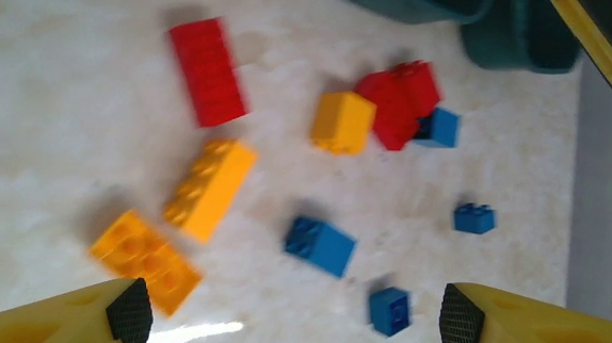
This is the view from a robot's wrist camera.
A graduated filter darkens the photo progressively toward its top edge. Which of the tiny blue brick @ (315, 241) or the blue cube brick @ (438, 133) gets darkened more? The blue cube brick.
A point further along the ray from the tiny blue brick @ (315, 241) past the yellow-orange brick @ (206, 195) lies on which side of the yellow-orange brick @ (206, 195), left or right? Left.
If the tiny blue brick @ (315, 241) had been mistakenly moved to exactly where the yellow-orange brick @ (206, 195) is, which way would it need to go back in the image, left or right? Right.
If pixels are streamed from the bottom row upward, does the yellow-orange brick @ (206, 195) arrive after the blue cube brick @ (438, 133)? No.
To move the blue cube brick @ (438, 133) toward the middle of the image, do I slide it left or right? Left.
